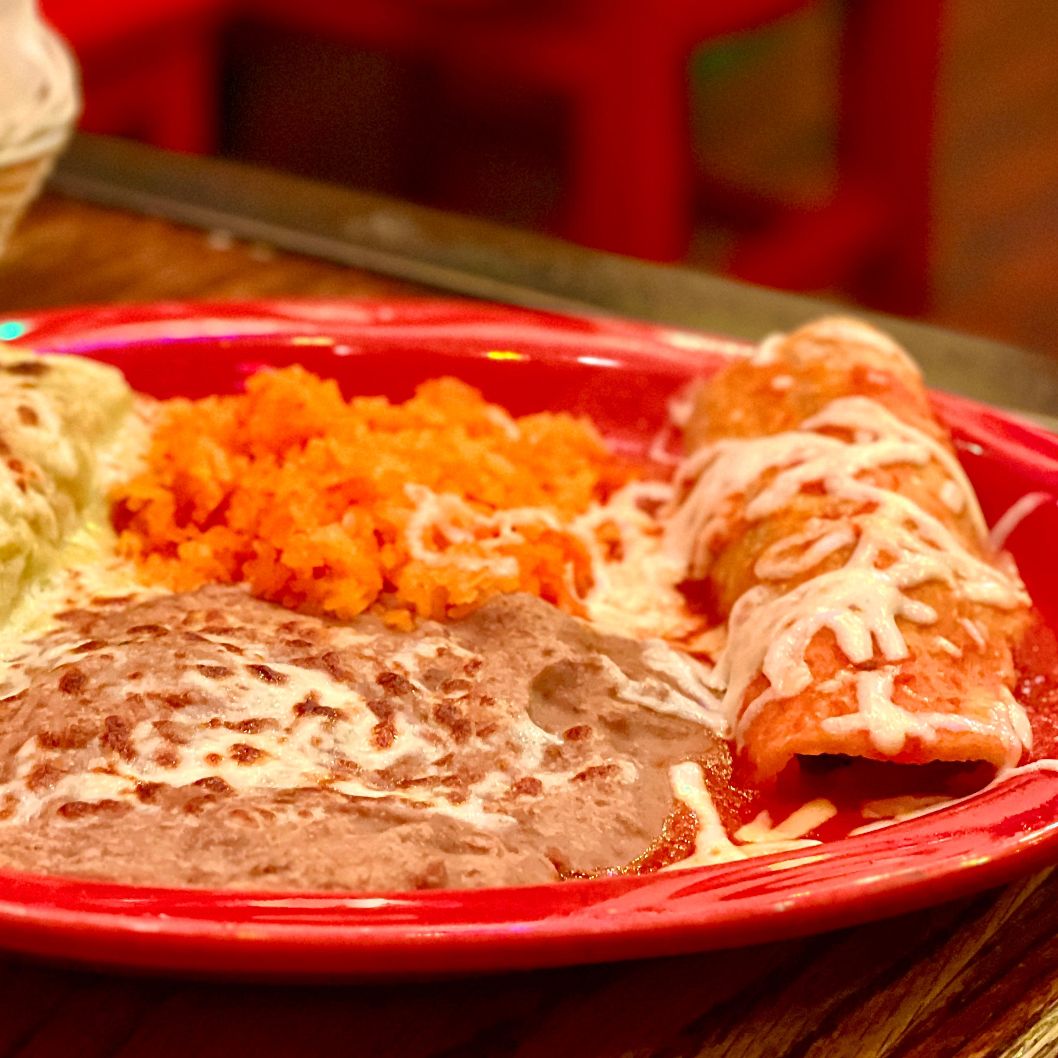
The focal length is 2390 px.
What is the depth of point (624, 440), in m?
0.55
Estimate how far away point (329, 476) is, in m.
0.48
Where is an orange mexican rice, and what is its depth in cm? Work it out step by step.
Pixel: (366, 497)
Edge pixels: (112, 497), (615, 487)
Apparent size = √((615 - 112)² + (497 - 487)²) = 503 px
Physical size ≈ 10.3 cm
Distance from the camera = focal length · physical size / apparent size = 2390 · 10.3 / 503 = 48.9 cm
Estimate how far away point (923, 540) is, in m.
0.46
